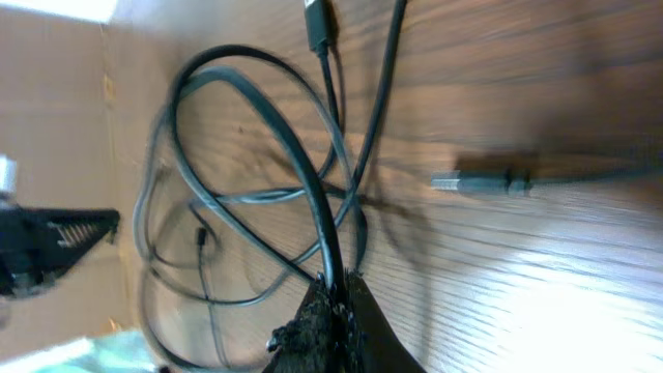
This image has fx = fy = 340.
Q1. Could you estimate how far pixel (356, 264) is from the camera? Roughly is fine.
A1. 19 cm.

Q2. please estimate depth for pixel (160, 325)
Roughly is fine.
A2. 63 cm.

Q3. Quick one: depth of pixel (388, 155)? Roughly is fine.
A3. 17 cm.

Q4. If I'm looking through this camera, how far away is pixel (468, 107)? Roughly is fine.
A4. 14 cm.

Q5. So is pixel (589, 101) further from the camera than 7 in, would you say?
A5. Nope.

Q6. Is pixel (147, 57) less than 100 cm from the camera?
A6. Yep.

